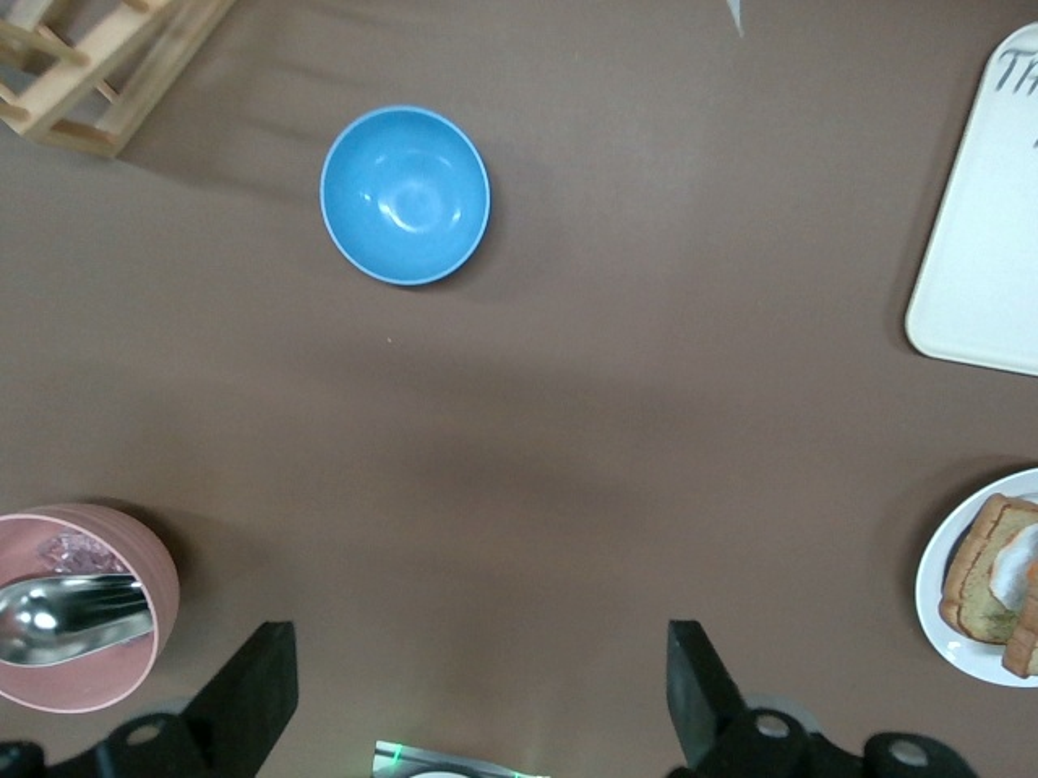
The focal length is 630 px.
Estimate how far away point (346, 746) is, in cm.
66.8
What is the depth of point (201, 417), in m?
0.594
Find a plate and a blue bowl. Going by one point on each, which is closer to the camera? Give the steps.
Plate: at (975, 657), depth ≈ 58.4 cm
Blue bowl: at (406, 185), depth ≈ 52.2 cm
Comparison: 52.2 < 58.4
Answer: blue bowl
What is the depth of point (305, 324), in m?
0.568
